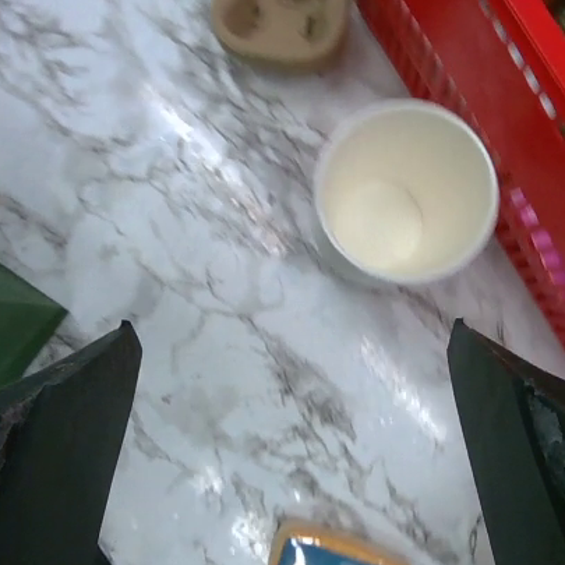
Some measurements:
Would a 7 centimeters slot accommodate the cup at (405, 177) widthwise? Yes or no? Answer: No
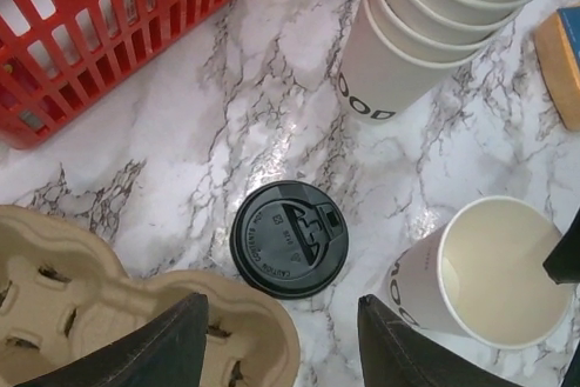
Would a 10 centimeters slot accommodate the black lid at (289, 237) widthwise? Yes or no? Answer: Yes
